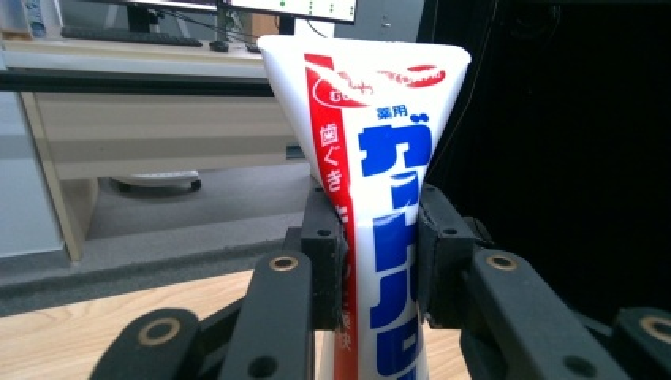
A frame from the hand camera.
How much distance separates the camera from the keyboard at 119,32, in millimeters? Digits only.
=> 1335
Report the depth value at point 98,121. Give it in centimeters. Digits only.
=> 111.0
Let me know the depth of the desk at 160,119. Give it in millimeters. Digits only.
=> 1190
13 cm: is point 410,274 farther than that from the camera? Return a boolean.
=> false
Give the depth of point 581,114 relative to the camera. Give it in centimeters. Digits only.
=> 108.3
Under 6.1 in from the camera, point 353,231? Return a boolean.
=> true
